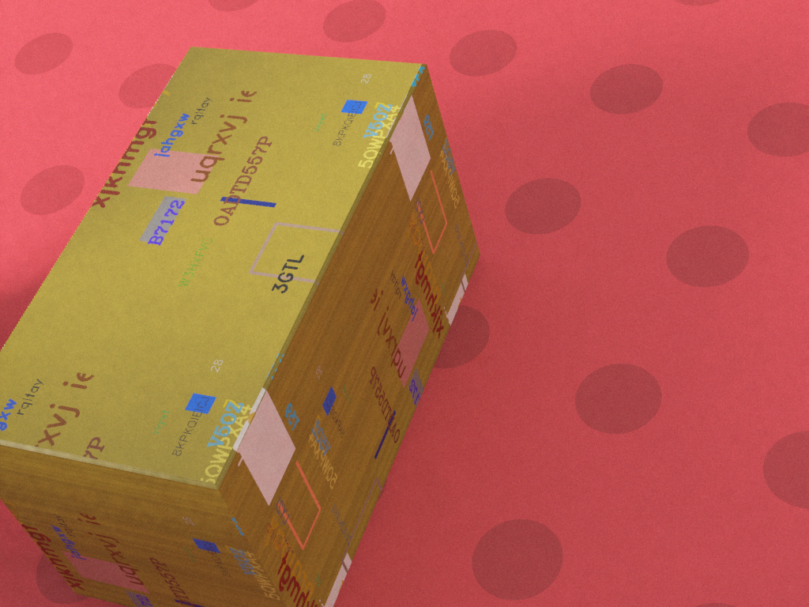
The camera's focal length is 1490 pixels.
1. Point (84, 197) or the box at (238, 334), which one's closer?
box at (238, 334)
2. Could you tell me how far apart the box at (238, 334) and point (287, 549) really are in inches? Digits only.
2.0
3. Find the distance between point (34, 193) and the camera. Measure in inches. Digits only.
19.0
